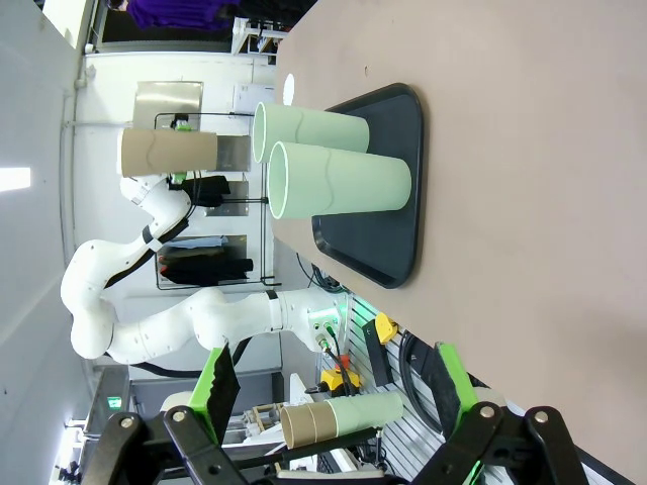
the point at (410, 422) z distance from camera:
0.692 metres
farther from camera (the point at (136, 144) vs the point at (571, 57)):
the point at (136, 144)
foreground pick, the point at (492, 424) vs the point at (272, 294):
the point at (492, 424)
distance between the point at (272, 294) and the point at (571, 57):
0.871 metres
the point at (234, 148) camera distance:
3.959 metres
